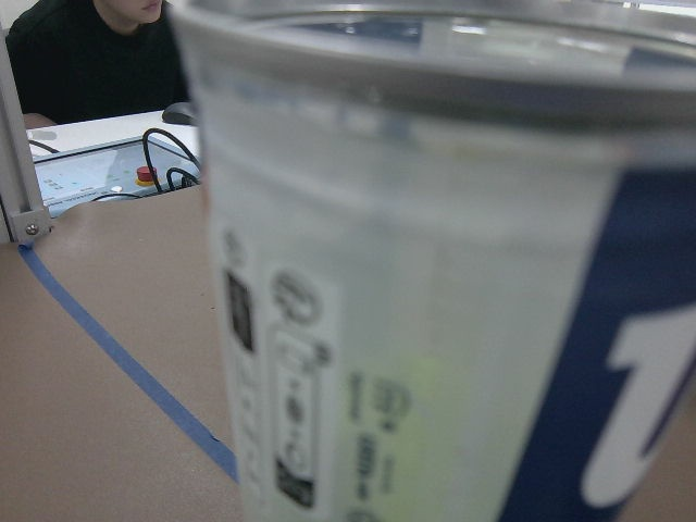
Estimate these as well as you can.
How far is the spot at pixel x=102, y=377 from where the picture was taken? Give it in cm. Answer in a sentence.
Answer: Seen from the camera, the spot at pixel x=102, y=377 lies at a depth of 30.8 cm.
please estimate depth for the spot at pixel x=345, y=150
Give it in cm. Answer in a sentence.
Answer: The z-distance from the camera to the spot at pixel x=345, y=150 is 14.4 cm.
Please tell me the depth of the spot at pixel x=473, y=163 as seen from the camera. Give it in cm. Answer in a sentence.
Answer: In this image, the depth of the spot at pixel x=473, y=163 is roughly 13.5 cm.
